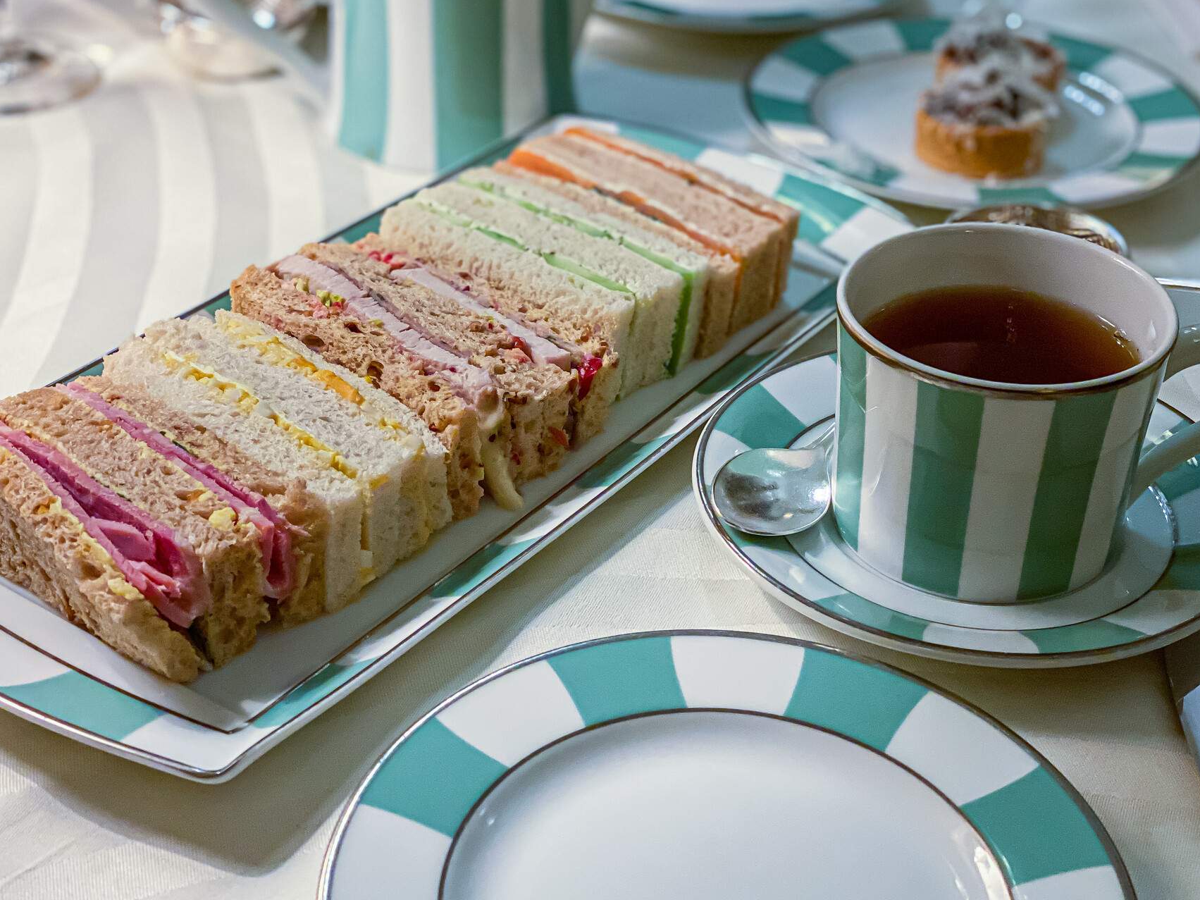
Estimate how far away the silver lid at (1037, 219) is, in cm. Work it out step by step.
Endpoints: (950, 216), (1129, 250)
Actual size ≈ 7.0 cm
Size in pixels = √((1129 − 950)² + (250 − 216)²) = 182 px
Focal length ≈ 2900 px
Depth = focal length × actual size / size in pixels = 2900 × 7.0 / 182 = 111.5 cm
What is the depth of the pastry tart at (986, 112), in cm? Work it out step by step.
Endpoints: (916, 114), (1055, 114)
Actual size ≈ 5.8 cm
Size in pixels = 1055 − 916 = 139 px
Depth = focal length × actual size / size in pixels = 2900 × 5.8 / 139 = 121.0 cm
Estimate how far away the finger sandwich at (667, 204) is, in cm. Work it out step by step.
Endpoints: (538, 136), (768, 311)
Actual size ≈ 11.2 cm
Size in pixels = √((768 − 538)² + (311 − 136)²) = 289 px
Depth = focal length × actual size / size in pixels = 2900 × 11.2 / 289 = 112.4 cm
